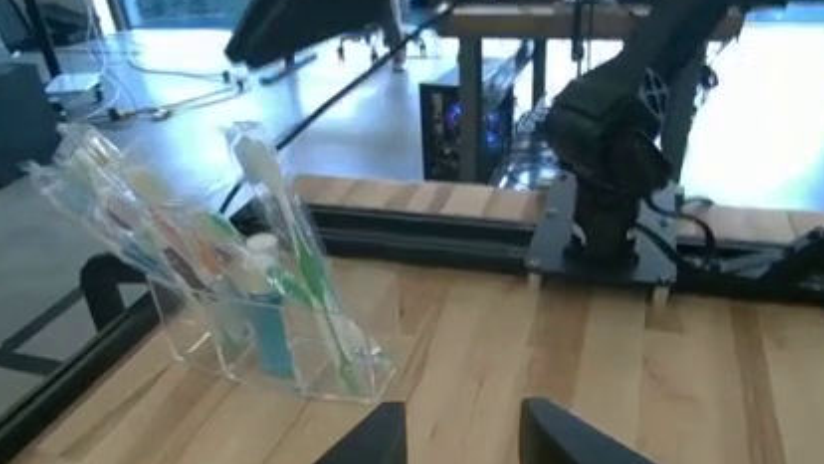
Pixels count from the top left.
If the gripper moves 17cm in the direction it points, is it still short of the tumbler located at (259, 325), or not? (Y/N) Y
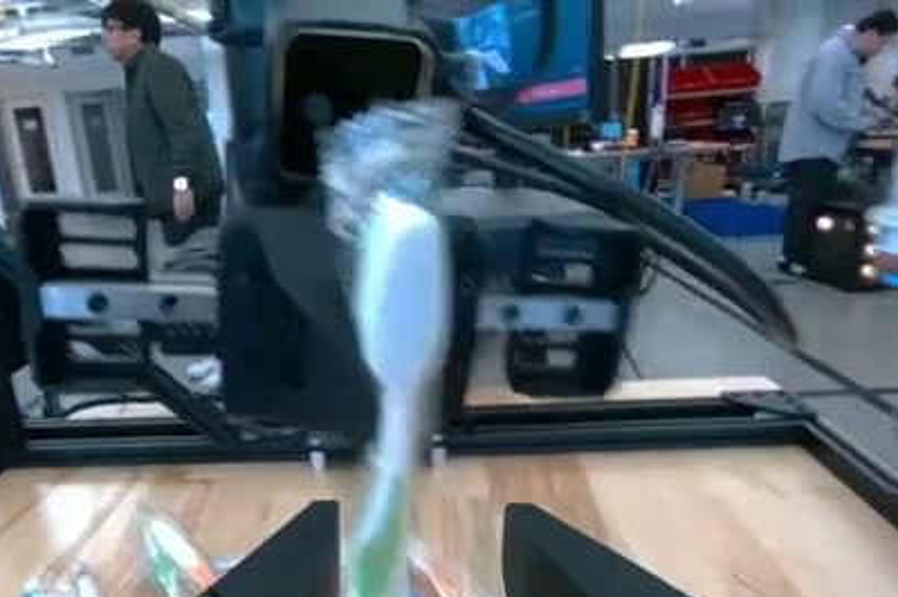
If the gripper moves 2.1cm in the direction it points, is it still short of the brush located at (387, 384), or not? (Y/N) Y
